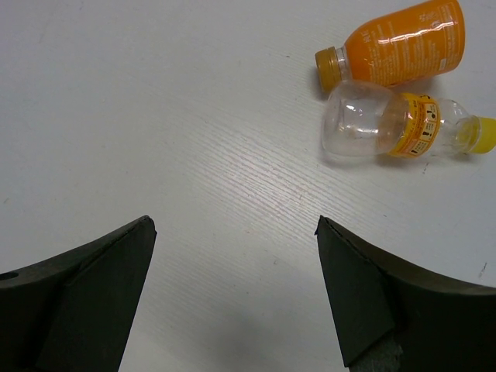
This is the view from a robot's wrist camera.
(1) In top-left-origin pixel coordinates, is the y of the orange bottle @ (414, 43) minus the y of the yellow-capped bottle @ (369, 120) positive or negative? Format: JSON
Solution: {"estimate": "negative"}
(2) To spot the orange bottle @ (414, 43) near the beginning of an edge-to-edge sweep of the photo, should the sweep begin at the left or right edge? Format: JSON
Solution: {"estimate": "right"}
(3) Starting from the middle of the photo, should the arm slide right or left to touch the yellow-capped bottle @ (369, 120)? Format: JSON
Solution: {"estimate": "right"}
